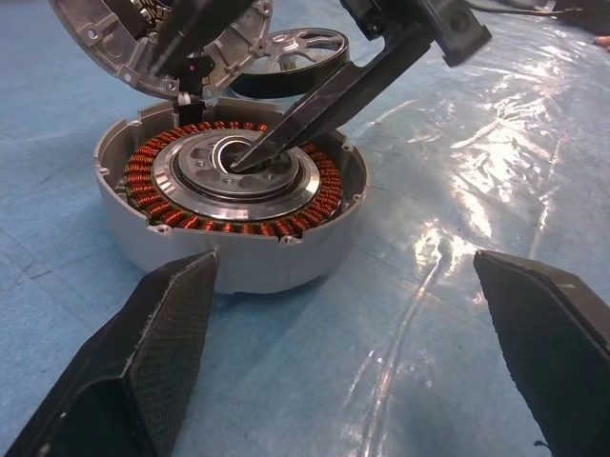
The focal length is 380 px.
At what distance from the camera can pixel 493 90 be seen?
1.042ft

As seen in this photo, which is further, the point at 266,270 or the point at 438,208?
the point at 438,208

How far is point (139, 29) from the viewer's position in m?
0.14

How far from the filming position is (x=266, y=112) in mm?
166

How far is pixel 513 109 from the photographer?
0.29 meters

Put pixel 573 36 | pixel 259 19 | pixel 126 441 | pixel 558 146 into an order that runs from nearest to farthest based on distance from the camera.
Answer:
pixel 126 441
pixel 259 19
pixel 558 146
pixel 573 36

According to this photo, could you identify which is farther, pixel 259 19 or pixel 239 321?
pixel 259 19

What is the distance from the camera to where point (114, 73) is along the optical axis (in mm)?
135

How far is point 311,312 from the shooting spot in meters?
0.13

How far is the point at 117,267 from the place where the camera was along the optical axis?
12.9 cm

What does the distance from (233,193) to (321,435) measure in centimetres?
7.6

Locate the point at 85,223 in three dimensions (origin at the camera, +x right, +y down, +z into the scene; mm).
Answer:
(-84, -2, 142)

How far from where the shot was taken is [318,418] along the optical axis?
0.10 m

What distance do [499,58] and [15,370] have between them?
46.8 centimetres

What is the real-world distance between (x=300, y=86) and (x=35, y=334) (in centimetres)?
17.8

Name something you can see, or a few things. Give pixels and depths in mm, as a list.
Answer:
- spoked rotor (291, 58): 231 mm

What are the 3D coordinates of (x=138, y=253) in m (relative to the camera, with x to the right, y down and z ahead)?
(-0.051, 0.008, 0.114)

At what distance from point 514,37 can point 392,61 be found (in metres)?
0.48
